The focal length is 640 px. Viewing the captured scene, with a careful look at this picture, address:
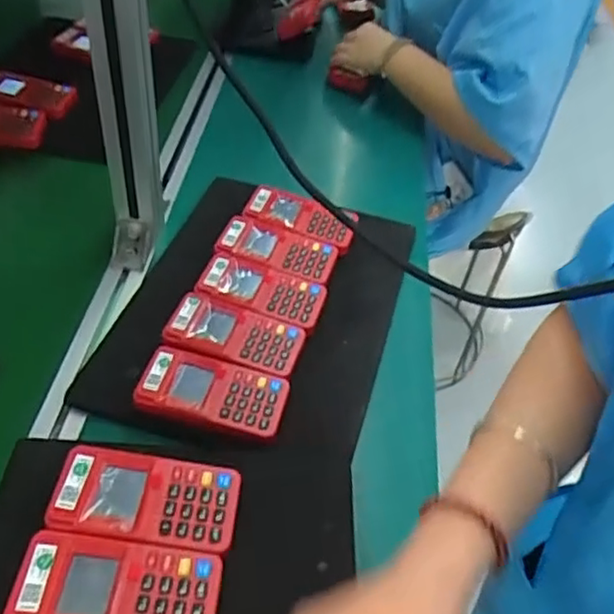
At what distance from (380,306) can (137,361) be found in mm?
238

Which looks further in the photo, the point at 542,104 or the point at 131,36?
the point at 542,104

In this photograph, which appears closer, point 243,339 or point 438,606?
point 438,606

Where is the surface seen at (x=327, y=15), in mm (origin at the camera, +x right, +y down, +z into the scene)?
(29, -409, 897)

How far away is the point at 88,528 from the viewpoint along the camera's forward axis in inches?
16.23

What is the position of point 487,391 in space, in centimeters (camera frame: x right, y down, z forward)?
(42.5, 19.9, 150.8)

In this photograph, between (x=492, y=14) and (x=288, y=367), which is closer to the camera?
(x=288, y=367)

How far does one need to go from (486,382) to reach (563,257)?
37.38 inches

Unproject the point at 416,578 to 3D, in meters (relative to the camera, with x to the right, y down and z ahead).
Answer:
(0.053, 0.132, 0.310)

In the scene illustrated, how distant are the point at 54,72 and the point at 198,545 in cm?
84.4

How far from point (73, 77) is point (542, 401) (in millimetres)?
873

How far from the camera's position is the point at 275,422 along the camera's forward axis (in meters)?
0.523

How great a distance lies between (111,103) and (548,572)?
23.40 inches

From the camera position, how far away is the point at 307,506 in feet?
1.534

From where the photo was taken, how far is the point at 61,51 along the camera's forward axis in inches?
37.09

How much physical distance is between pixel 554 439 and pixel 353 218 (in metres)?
0.366

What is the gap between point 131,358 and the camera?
1.952ft

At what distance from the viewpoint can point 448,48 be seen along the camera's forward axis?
765 mm

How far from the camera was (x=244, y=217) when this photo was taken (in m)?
0.672

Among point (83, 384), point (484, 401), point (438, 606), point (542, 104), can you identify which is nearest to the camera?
point (438, 606)

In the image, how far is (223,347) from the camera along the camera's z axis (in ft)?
1.862

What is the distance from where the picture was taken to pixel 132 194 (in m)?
0.812

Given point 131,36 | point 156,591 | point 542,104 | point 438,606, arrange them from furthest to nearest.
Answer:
point 542,104, point 131,36, point 156,591, point 438,606
